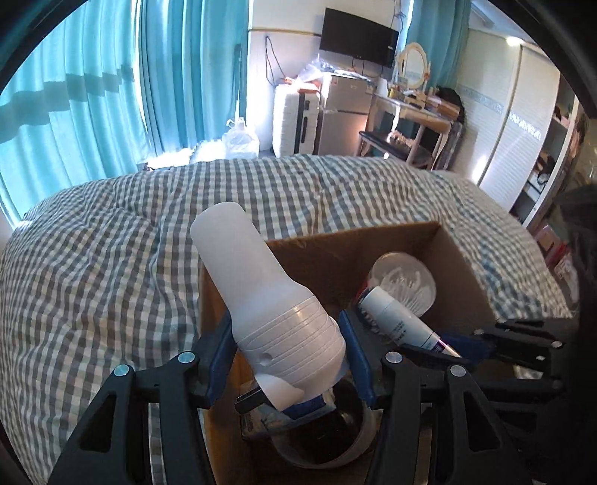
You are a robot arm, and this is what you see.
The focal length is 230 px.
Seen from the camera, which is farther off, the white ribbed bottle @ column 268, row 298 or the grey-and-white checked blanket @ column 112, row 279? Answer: grey-and-white checked blanket
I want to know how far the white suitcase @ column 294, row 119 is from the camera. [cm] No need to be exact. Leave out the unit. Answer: 144
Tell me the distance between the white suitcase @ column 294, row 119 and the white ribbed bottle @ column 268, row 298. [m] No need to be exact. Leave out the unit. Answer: 1.68
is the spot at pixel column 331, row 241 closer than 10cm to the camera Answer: no
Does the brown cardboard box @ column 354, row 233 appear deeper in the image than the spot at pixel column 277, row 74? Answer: no
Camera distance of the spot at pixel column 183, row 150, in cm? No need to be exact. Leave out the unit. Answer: 180
